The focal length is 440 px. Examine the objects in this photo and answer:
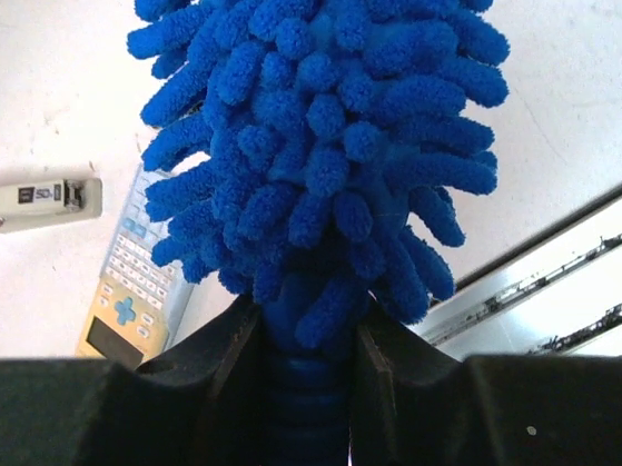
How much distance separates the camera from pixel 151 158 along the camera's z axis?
114 mm

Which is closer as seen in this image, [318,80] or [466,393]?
[466,393]

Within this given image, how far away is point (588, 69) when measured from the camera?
8.32 inches

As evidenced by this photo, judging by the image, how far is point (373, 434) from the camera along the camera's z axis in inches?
3.03

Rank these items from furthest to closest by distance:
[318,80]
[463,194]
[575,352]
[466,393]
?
[463,194]
[575,352]
[318,80]
[466,393]

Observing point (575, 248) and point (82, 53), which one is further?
point (82, 53)

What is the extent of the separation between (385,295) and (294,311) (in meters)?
0.023

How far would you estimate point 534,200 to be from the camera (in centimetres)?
21.8

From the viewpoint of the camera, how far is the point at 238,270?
0.113 metres

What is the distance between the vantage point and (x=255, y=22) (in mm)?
93

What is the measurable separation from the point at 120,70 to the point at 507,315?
0.344 meters

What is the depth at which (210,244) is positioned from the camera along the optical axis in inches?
4.31

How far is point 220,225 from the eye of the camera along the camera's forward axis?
10.9 centimetres

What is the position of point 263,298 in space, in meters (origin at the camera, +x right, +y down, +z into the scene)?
(-0.012, 0.016, 0.105)

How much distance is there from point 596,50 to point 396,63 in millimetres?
175

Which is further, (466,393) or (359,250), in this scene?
(359,250)

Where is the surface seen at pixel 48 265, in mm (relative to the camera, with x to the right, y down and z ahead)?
(-233, 29, 385)

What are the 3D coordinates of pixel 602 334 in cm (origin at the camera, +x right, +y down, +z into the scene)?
(13.5, 4.7, 20.1)

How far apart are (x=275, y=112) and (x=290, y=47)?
0.046ft

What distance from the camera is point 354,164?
0.098 meters

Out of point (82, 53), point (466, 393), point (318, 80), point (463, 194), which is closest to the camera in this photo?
point (466, 393)

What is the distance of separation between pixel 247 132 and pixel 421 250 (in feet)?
0.181

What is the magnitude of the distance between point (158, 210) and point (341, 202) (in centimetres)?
4.8
